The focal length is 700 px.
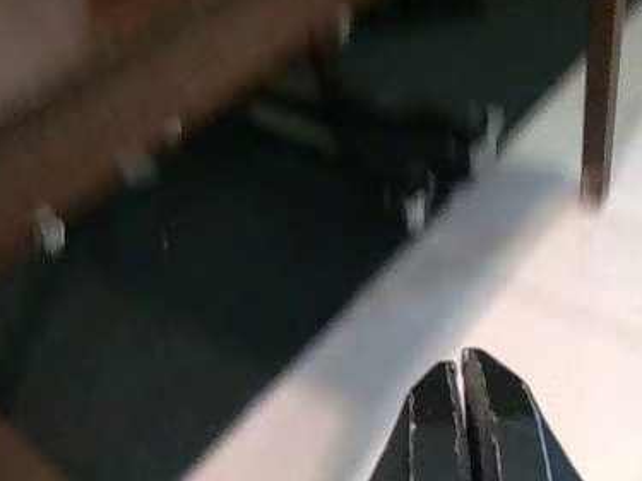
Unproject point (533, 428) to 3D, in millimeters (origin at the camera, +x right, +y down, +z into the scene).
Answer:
(26, 23, 81)

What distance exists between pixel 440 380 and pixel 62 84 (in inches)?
13.09

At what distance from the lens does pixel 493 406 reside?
84mm

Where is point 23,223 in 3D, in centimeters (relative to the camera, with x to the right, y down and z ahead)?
(-16.1, -0.9, 39.8)

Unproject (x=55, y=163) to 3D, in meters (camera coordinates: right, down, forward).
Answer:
(-0.144, -0.041, 0.399)

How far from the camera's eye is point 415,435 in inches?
3.26

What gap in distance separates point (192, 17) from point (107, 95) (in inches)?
2.69

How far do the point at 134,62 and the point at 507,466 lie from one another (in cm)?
37.5

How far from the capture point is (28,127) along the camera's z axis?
374 millimetres

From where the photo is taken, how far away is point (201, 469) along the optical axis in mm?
991

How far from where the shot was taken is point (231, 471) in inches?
38.46

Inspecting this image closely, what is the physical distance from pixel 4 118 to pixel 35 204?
5.7cm

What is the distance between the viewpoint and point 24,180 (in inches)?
15.24

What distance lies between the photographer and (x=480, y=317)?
1.073 metres

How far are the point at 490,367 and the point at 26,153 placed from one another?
34.2cm

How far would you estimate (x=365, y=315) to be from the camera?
1.139 m

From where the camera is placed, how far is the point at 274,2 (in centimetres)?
47.4
